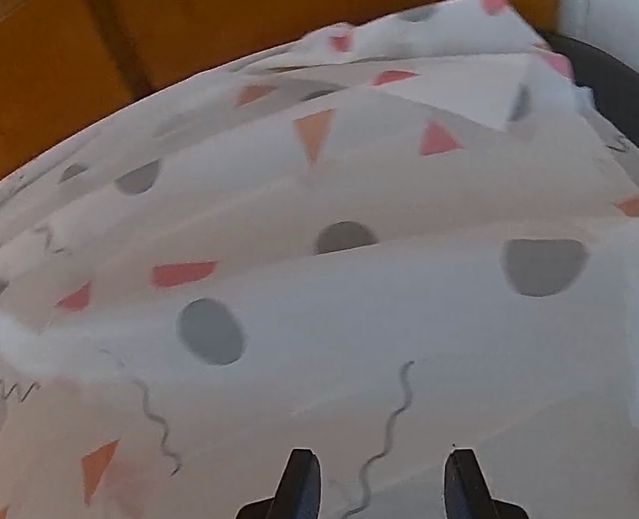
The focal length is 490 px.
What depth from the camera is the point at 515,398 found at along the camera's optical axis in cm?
17.3

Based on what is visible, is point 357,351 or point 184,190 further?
point 184,190

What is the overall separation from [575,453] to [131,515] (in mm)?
193

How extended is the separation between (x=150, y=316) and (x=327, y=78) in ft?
0.608

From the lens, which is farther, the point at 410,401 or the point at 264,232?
the point at 264,232

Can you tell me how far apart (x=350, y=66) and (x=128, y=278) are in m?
0.191

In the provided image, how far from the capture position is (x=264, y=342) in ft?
0.644

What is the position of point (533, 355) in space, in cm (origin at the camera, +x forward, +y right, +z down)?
(16.8, 8.1, 3.5)

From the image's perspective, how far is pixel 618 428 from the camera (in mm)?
157

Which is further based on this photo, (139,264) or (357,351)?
(139,264)

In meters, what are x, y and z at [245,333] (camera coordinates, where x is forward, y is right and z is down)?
(0.197, -0.031, 0.030)

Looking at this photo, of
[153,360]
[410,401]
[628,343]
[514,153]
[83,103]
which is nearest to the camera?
[628,343]

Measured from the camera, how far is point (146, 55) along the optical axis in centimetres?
33.9

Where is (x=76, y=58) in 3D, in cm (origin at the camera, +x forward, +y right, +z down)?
(31.8, -19.0, -16.0)

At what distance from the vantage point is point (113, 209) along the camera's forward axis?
0.271m

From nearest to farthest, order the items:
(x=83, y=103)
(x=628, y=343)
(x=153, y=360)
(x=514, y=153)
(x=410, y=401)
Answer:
(x=628, y=343) < (x=410, y=401) < (x=153, y=360) < (x=514, y=153) < (x=83, y=103)

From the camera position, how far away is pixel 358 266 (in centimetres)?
18.2

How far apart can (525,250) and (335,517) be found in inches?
4.84

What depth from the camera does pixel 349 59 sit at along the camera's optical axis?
1.018ft

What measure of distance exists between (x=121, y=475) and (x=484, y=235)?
0.192 m

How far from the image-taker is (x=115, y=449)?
8.18 inches

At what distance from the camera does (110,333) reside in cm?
22.1

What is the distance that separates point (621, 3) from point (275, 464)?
0.448 meters
